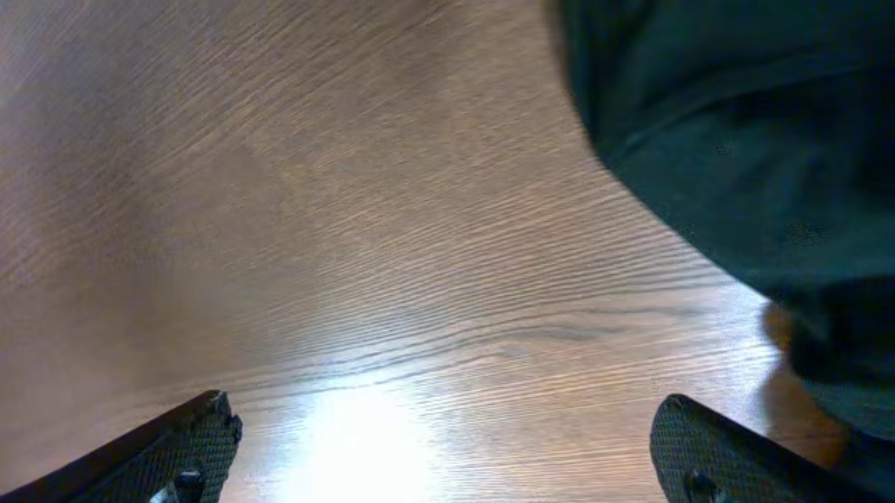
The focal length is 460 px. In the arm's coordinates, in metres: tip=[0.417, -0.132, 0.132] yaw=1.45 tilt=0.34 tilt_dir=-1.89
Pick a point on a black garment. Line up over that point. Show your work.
Black garment: at (734, 90)
Spot straight below the gripper: (539, 226)
Error right in the picture ≈ 0.065 m
Error up in the picture ≈ 0.063 m
Picture right, in the arm's axes = (cos(yaw), sin(yaw)) = (cos(1.45), sin(1.45)) = (0.121, 0.993)
Picture up, in the arm's axes = (-sin(yaw), cos(yaw)) = (-0.993, 0.121)
Move = error right × picture right + error up × picture up = 0.065 × (0.121, 0.993) + 0.063 × (-0.993, 0.121) = (-0.055, 0.072) m
Goal = tip + move = (0.417, -0.132) + (-0.055, 0.072) = (0.362, -0.060) m
Length of the move = √((-0.055)² + 0.072²) = 0.091 m
Lined up already (within 0.02 m)? 0.091 ≥ 0.02, so no
